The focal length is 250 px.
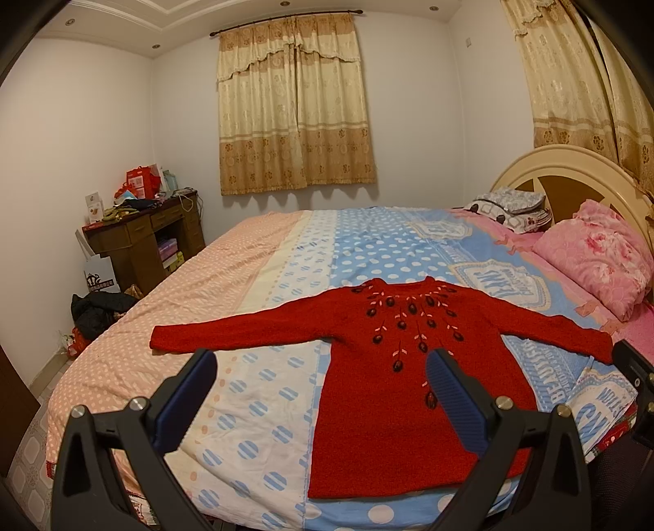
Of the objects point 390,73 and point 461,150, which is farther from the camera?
point 461,150

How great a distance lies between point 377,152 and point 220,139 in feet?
5.00

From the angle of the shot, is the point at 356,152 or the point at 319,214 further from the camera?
the point at 356,152

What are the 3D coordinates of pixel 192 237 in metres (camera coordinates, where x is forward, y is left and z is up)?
(2.282, 1.284, 0.413)

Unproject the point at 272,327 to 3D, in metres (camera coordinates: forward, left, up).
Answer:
(0.500, 0.098, -0.100)

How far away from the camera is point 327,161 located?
210.2 centimetres

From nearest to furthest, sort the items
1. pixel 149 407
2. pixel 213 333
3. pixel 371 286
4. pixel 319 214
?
pixel 149 407, pixel 213 333, pixel 371 286, pixel 319 214

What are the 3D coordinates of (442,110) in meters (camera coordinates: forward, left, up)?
(1.802, -1.177, 1.618)

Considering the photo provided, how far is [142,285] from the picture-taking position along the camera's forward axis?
5.081ft

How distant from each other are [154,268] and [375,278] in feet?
5.92

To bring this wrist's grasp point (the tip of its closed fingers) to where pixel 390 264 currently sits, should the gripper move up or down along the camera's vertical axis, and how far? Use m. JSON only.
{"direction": "up", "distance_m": 0.080}

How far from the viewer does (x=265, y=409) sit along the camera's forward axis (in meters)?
0.33

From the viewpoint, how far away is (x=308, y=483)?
0.765 ft

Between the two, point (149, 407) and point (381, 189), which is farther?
point (381, 189)

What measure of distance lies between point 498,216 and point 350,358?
1347 millimetres

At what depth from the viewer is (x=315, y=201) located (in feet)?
7.66

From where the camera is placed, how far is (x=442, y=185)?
2.12 meters

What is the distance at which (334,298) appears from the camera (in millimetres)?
588

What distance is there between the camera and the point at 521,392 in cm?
27.6

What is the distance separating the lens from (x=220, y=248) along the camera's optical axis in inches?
40.02

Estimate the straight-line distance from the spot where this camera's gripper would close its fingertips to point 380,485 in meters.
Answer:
0.24

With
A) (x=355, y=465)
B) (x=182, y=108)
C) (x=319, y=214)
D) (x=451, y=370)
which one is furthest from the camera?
(x=182, y=108)

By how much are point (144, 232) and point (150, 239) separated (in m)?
0.08

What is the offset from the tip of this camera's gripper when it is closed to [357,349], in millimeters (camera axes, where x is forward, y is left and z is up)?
(294, -65, -89)

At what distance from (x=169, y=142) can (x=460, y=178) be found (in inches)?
121.70

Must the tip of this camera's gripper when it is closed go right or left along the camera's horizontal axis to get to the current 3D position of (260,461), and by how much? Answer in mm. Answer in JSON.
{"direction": "left", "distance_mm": 77}

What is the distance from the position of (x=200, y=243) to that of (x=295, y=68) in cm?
202.6
